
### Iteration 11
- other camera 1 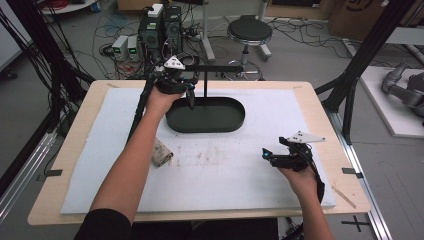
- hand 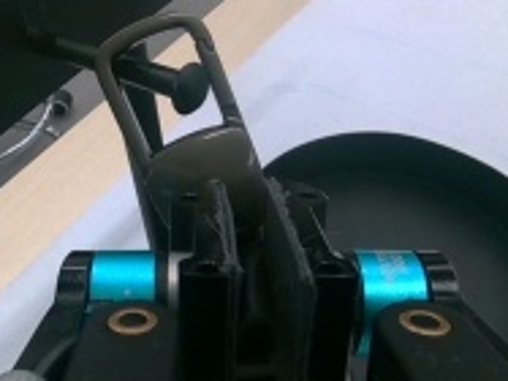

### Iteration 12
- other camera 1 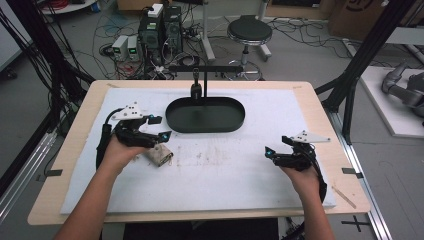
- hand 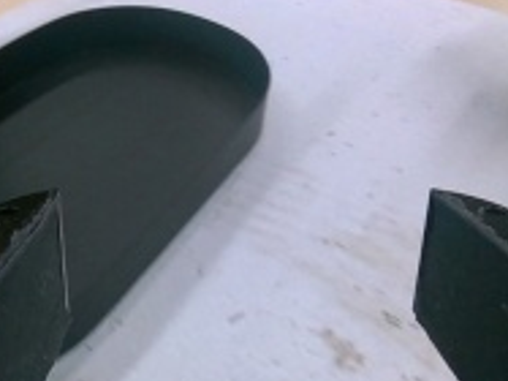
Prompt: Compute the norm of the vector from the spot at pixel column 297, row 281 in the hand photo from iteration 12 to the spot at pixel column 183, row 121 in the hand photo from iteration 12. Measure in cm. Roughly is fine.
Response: 14 cm

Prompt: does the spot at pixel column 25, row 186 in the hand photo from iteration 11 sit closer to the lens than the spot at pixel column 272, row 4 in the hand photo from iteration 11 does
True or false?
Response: true

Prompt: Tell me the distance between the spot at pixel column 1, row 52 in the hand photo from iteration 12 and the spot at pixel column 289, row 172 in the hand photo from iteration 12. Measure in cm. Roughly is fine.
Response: 18 cm

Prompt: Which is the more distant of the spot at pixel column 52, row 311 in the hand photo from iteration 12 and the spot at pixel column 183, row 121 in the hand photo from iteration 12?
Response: the spot at pixel column 183, row 121 in the hand photo from iteration 12

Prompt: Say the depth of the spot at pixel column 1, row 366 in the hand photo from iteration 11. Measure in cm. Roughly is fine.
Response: 26 cm

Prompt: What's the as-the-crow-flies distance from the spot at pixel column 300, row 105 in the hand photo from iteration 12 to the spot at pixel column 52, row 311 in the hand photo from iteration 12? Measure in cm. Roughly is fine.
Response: 33 cm

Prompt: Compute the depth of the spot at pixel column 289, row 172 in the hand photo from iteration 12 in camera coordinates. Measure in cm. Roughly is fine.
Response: 35 cm

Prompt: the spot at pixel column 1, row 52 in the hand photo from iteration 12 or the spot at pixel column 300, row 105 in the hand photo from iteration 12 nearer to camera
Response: the spot at pixel column 1, row 52 in the hand photo from iteration 12

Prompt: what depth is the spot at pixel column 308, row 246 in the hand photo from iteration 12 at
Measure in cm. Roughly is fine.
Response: 30 cm

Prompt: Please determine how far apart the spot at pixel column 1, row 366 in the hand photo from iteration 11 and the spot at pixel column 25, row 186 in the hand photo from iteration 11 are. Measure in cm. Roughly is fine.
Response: 13 cm

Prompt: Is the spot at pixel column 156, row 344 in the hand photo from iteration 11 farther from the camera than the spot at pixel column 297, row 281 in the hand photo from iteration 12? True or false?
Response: false

